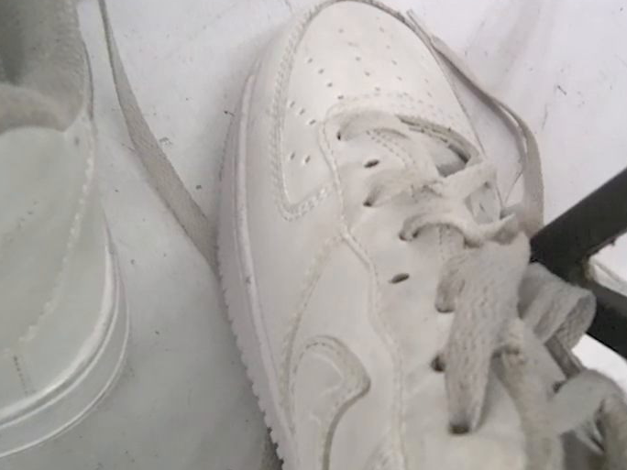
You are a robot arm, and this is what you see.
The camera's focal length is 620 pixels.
1. distance from camera to point x=505, y=69? A rough figure will do.
29 centimeters.
2. Can you tell how far point x=321, y=336 is from the camera? A rough figure will do.
12 centimeters.
3. Report the depth value at point x=302, y=405. A rough figure will do.
12 centimeters.
4. Camera distance of point x=350, y=108? A rough figure will do.
17 centimeters.
5. I'd like the distance from the camera to point x=178, y=205. A rough figure will do.
22 centimeters.
6. Compare point x=268, y=128 with point x=497, y=59: which one is closer to the camera?
Point x=268, y=128.
